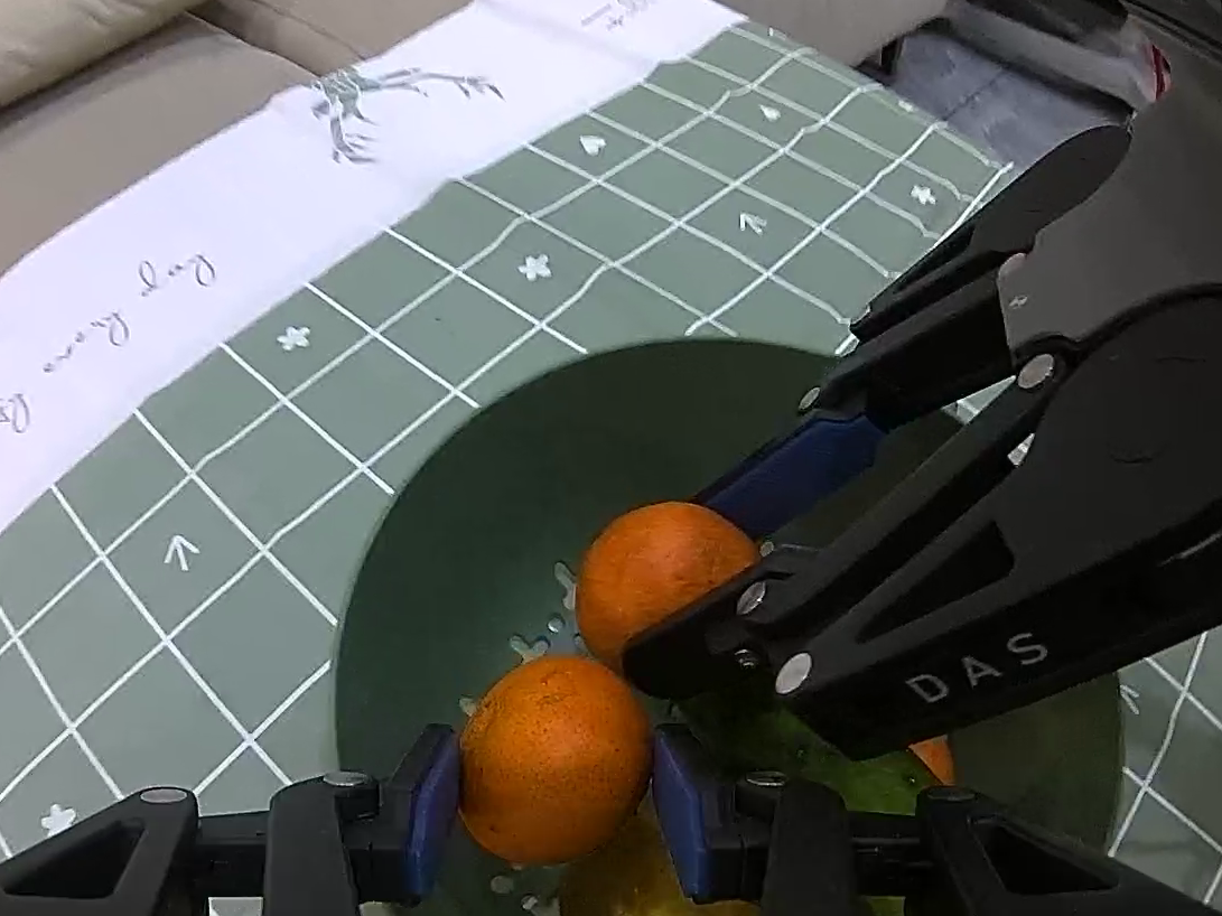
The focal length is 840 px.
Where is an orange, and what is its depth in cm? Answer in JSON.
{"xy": [558, 736], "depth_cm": 14.2}
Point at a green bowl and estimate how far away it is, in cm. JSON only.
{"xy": [464, 579], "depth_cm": 22.8}
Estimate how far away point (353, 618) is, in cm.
18.5
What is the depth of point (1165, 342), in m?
0.087
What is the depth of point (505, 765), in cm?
14.3
